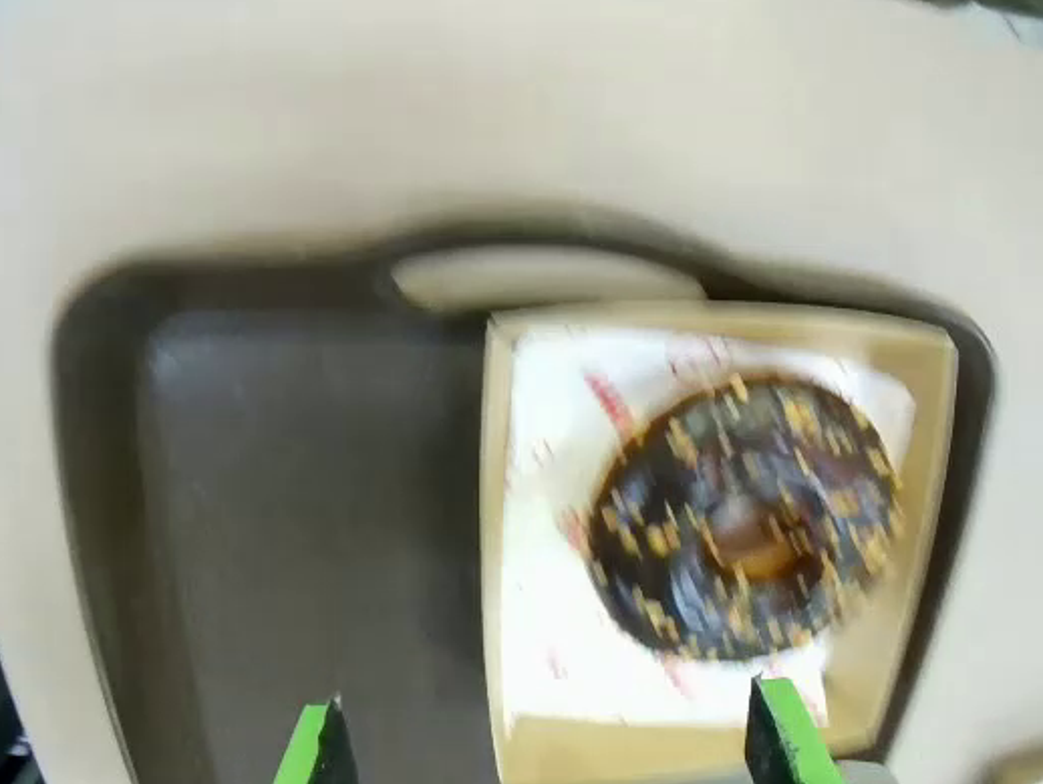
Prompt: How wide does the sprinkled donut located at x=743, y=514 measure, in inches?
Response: 3.5 inches

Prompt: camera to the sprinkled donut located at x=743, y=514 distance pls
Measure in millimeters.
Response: 193 millimeters

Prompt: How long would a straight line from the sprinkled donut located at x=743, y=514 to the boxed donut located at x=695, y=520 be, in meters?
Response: 0.013 meters

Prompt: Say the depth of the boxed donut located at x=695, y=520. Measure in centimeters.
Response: 19.3 centimeters

